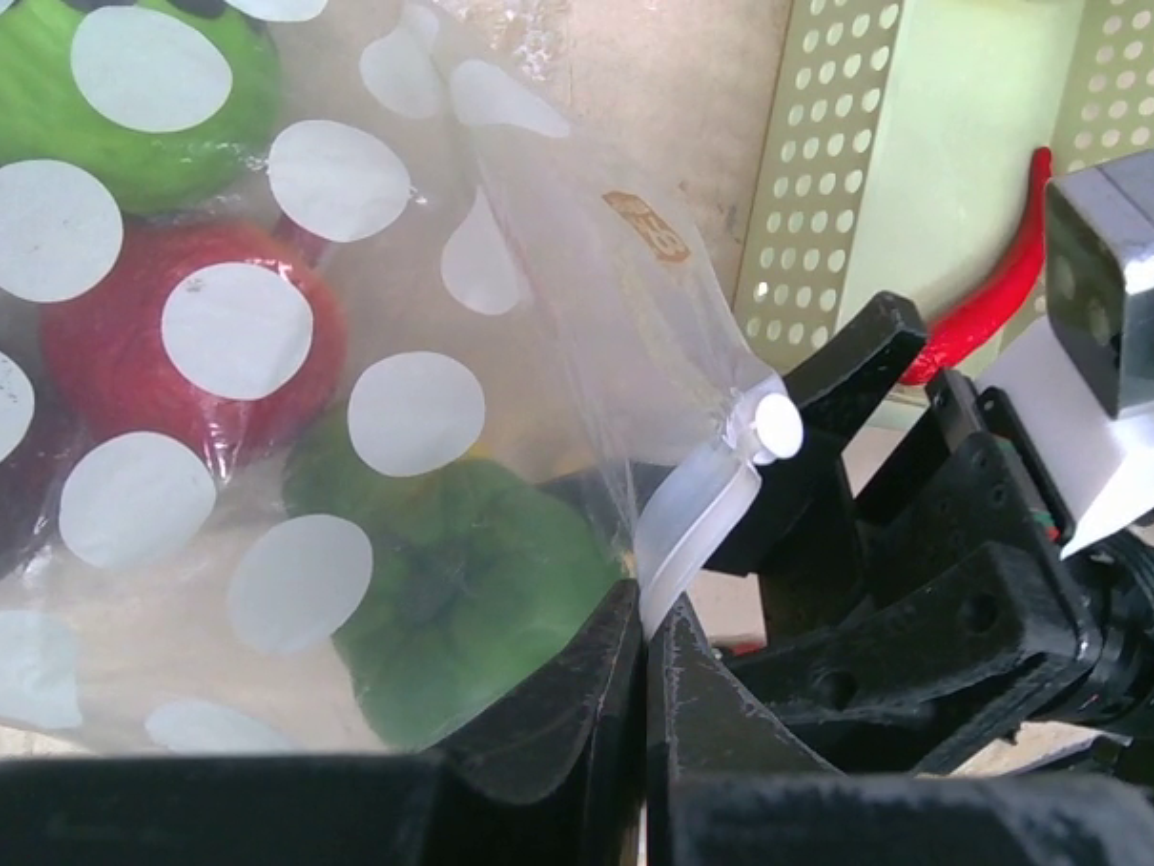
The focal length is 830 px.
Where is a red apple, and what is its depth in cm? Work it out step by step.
Position in the image: (119, 376)
Edges: (100, 440), (296, 253)
Size in pixels = √((296 - 100)² + (440 - 253)²) = 271 px
Physical size ≈ 4.6 cm
Depth = focal length · physical size / size in pixels = 830 · 4.6 / 271 = 14.1 cm
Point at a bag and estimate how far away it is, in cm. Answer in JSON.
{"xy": [327, 391], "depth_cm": 15.1}
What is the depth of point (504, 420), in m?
0.15
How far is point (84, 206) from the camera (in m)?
0.14
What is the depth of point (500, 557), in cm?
14.8
